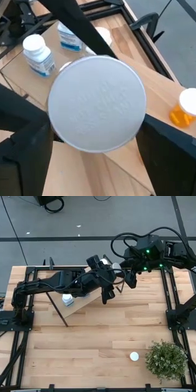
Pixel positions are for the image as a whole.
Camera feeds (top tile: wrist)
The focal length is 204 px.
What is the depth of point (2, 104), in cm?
12.5
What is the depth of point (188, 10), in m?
1.871
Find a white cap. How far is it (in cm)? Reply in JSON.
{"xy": [98, 104], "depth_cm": 9.2}
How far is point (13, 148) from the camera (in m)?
0.065
